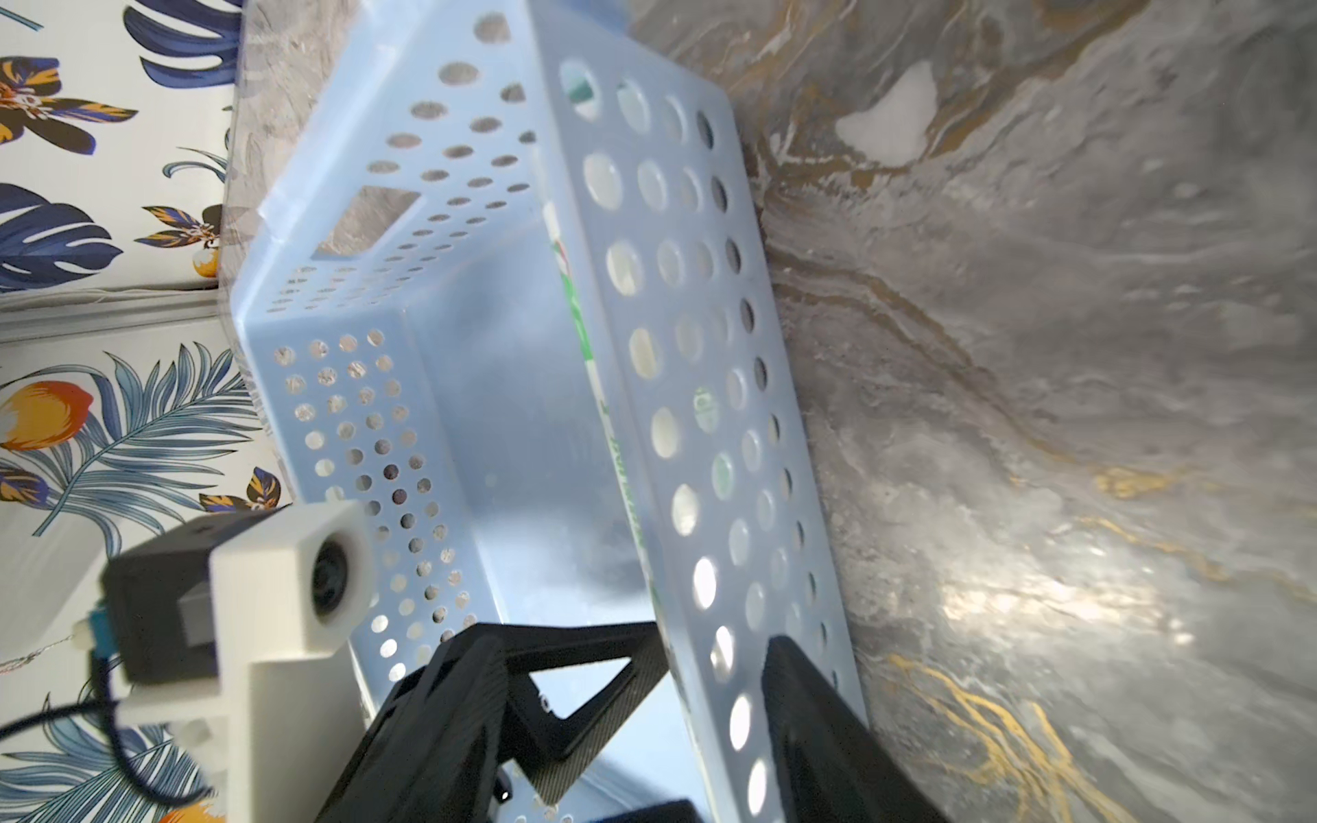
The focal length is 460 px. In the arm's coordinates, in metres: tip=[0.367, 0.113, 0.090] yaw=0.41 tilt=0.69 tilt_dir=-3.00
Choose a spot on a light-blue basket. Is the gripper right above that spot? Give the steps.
Light-blue basket: pixel (523, 375)
Where the gripper would land: (787, 510)
Gap right in the image ≈ -0.134 m
Gap up in the image ≈ 0.022 m
Image right, in the arm's axes = (cos(yaw), sin(yaw)) = (cos(0.41), sin(0.41)) = (0.917, 0.399)
Image up, in the arm's axes = (-sin(yaw), cos(yaw)) = (-0.399, 0.917)
Move = gap right * image right + gap up * image up = -0.134 * (0.917, 0.399) + 0.022 * (-0.399, 0.917) = (-0.132, -0.033) m
New position = tip + move = (0.367, 0.113) + (-0.132, -0.033) = (0.235, 0.080) m
Distance to move = sqrt((-0.132)^2 + (-0.033)^2) = 0.136 m
Lined up (within 0.02 m)? 0.136 >= 0.02, so no
